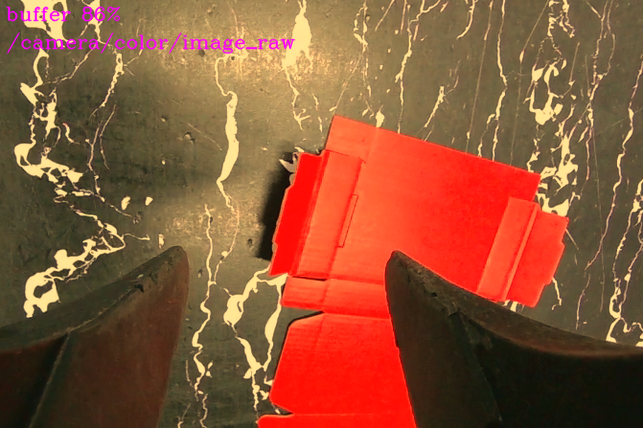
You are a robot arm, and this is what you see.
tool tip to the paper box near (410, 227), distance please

Something like 155mm.

